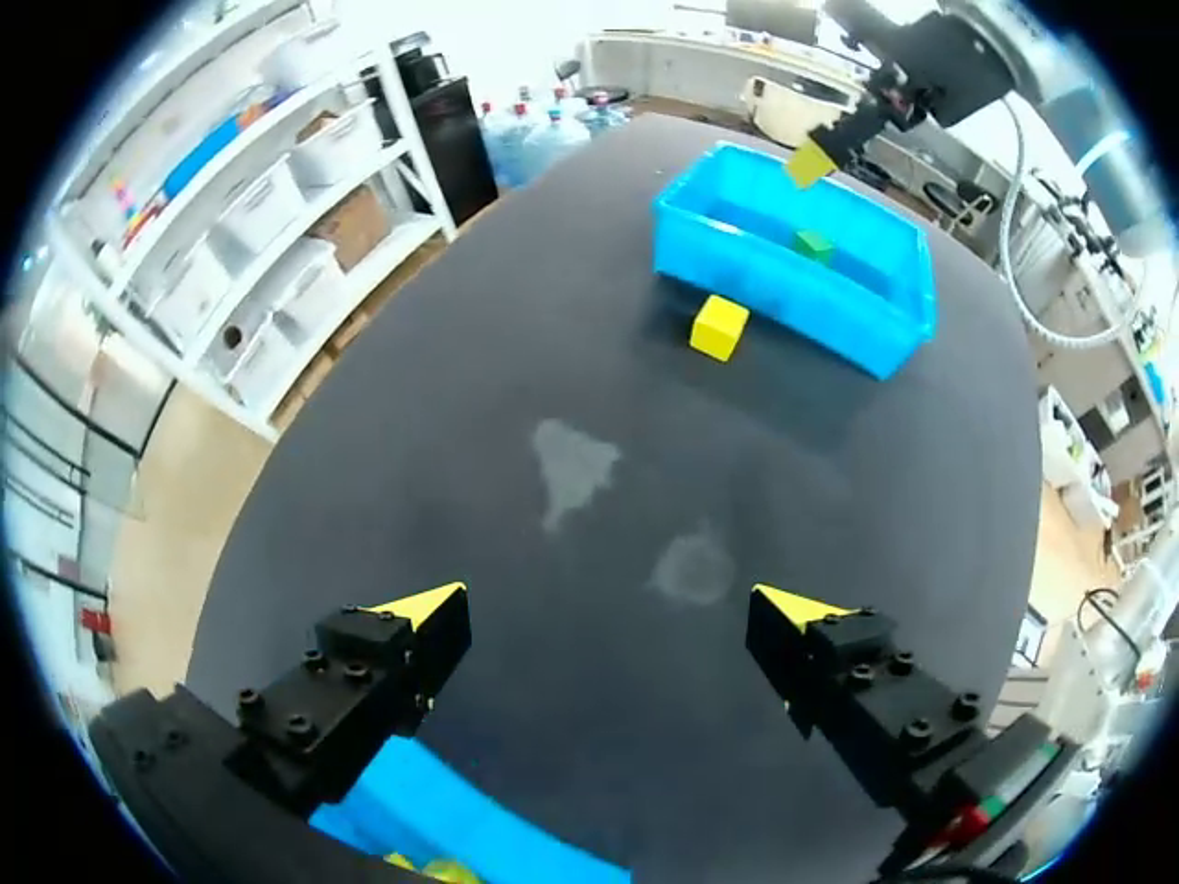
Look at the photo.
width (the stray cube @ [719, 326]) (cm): 3.4
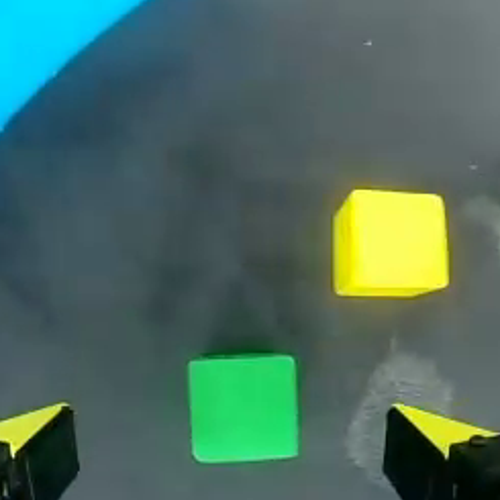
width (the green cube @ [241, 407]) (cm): 2.9
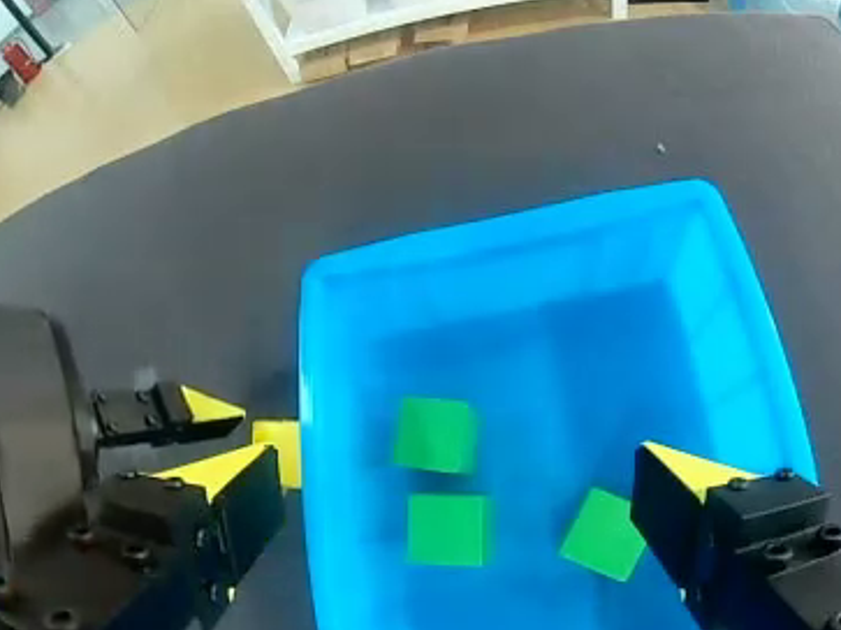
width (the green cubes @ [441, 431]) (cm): 3.2
